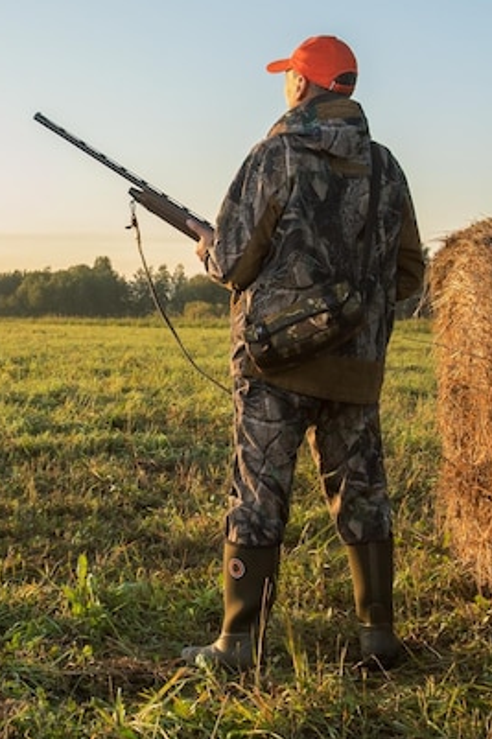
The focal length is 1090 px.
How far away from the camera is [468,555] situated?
221 inches

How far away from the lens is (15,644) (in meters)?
4.57

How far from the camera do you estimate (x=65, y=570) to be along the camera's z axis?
596cm

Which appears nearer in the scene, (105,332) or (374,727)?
(374,727)

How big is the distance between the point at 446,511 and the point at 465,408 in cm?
66

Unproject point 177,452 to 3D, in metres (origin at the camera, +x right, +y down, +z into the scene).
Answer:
(-0.54, 0.66, 8.74)

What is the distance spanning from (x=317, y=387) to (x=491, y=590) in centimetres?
170

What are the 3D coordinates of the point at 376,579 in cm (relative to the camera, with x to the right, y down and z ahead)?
(55, 88, 460)

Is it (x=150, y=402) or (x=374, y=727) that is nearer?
(x=374, y=727)

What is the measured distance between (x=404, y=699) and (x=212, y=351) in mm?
16743

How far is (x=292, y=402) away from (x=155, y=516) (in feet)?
8.76

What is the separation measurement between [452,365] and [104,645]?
2315mm

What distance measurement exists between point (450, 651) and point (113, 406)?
6.42m

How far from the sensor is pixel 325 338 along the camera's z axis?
428 centimetres

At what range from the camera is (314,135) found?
4278 mm

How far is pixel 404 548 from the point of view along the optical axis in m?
6.16

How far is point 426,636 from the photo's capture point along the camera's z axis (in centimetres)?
489

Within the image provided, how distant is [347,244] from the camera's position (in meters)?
4.39

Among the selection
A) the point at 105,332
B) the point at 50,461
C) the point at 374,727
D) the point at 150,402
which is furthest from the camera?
the point at 105,332

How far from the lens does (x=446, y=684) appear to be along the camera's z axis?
420cm

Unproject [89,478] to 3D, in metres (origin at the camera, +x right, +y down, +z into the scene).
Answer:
(-1.13, 0.78, 7.89)

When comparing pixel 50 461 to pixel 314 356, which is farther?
pixel 50 461

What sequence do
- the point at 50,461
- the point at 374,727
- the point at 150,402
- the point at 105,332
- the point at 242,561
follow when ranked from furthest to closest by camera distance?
the point at 105,332
the point at 150,402
the point at 50,461
the point at 242,561
the point at 374,727
